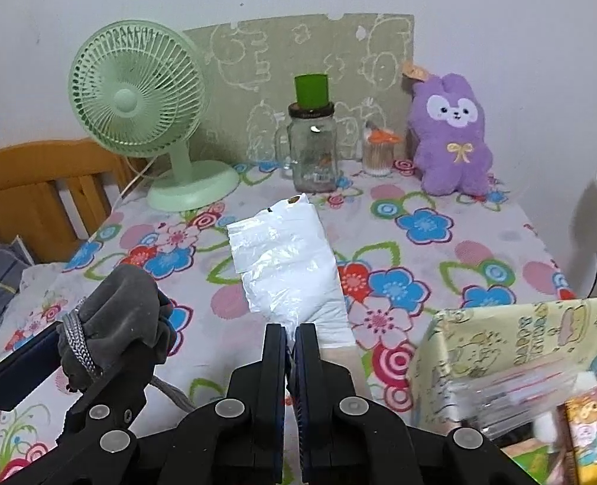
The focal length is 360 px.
Point (473,322) — depth? Give it in cm. Just the number.
23.2
how about point (94,153), is it farther than 40cm from the camera
Reply YES or NO.
YES
How far from point (321,104) is point (525,198)? Give it in cm. Just the number.
51.6
What's farther from the viewpoint: point (489,481) or point (576,140)?
point (576,140)
What is the distance between the camera and point (298,70)? Give it in cm. Just the number.
60.8
